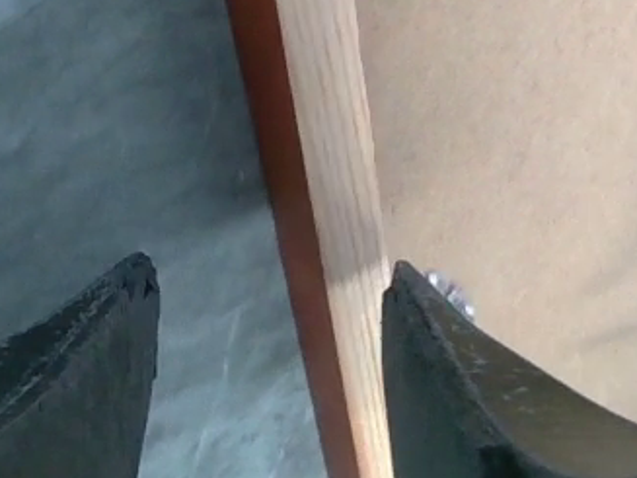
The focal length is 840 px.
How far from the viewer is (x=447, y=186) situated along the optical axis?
17.5 cm

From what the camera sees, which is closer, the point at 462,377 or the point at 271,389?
the point at 462,377

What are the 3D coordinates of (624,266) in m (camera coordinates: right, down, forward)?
(0.083, 0.007, 0.232)

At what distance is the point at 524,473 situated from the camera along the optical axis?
65 mm

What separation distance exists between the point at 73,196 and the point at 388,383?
0.201 feet

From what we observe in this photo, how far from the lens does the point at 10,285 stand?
142mm

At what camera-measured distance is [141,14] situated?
0.427ft

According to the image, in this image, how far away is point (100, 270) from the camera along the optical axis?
0.15 meters

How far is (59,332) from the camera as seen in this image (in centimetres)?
10.6

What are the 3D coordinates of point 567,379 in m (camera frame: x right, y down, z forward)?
(0.071, 0.040, 0.245)

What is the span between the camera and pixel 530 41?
0.17 metres

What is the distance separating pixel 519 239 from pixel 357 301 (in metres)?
0.05

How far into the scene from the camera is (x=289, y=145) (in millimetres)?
142

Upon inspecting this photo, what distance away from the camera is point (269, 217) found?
166 millimetres

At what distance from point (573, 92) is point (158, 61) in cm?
9.4

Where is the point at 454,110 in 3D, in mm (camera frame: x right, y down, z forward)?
(27, -26, 165)

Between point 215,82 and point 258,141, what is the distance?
15mm

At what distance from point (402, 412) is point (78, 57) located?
7.4 centimetres

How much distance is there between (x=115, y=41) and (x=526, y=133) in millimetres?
92

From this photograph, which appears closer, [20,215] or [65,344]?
[65,344]

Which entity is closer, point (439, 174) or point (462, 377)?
point (462, 377)

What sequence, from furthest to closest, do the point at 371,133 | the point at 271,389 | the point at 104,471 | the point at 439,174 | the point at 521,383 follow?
the point at 271,389, the point at 439,174, the point at 371,133, the point at 104,471, the point at 521,383

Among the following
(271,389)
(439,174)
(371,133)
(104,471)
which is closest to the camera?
(104,471)
